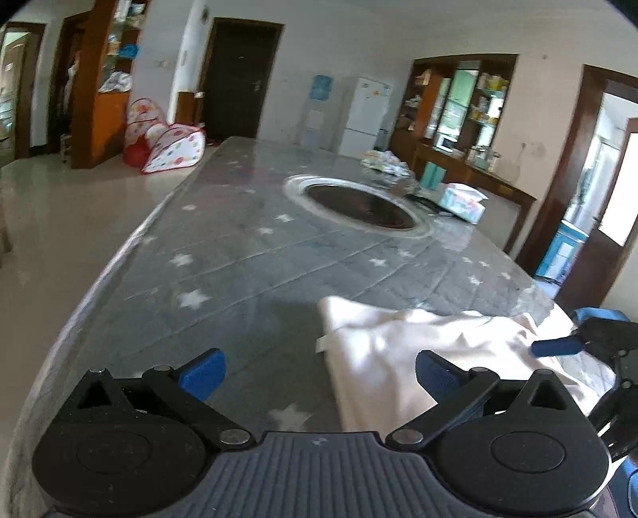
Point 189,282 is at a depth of 0.255 m.
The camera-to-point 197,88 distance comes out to 3.441 m.
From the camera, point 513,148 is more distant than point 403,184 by 1.126 m.
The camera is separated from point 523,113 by 1.850 m.
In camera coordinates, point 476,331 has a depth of 0.267 m.
